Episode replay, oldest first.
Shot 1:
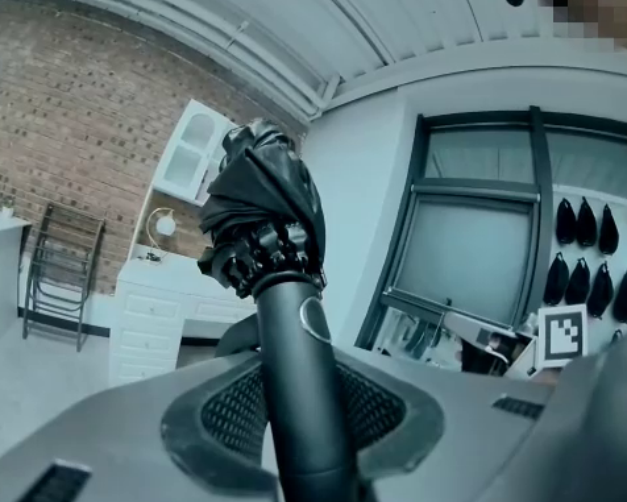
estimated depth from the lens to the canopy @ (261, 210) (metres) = 0.11
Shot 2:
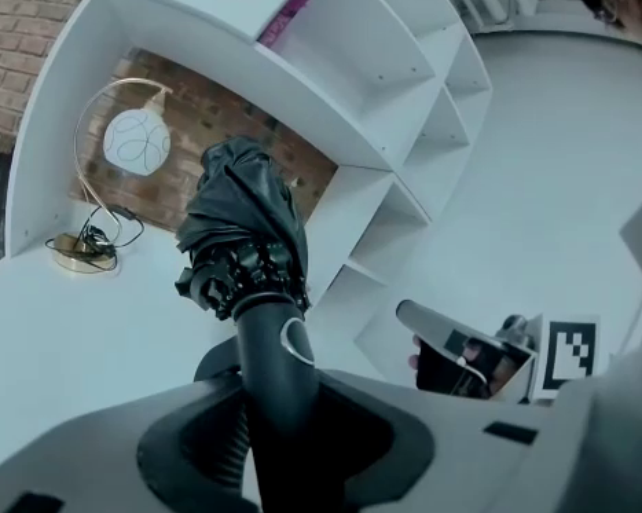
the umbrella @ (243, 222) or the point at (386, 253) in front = umbrella @ (243, 222)
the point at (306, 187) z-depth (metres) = 0.75
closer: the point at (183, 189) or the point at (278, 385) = point at (278, 385)
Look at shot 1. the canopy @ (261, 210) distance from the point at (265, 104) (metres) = 2.23
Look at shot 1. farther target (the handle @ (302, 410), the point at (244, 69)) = point at (244, 69)
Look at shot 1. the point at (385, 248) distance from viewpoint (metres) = 1.37
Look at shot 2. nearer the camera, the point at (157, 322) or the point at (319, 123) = point at (157, 322)
